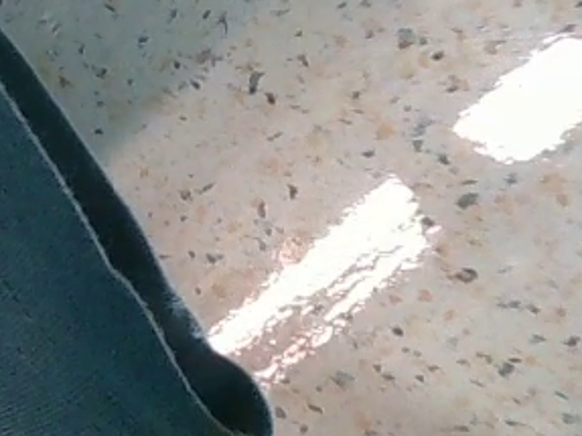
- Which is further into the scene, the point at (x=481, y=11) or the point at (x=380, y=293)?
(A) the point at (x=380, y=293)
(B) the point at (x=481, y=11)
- (A)
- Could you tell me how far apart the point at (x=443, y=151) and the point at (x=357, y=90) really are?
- 2.0 cm
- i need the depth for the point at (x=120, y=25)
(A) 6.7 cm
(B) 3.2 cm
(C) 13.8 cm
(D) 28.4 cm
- (C)
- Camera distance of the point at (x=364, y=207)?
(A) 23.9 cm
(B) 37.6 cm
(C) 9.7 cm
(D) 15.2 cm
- (D)
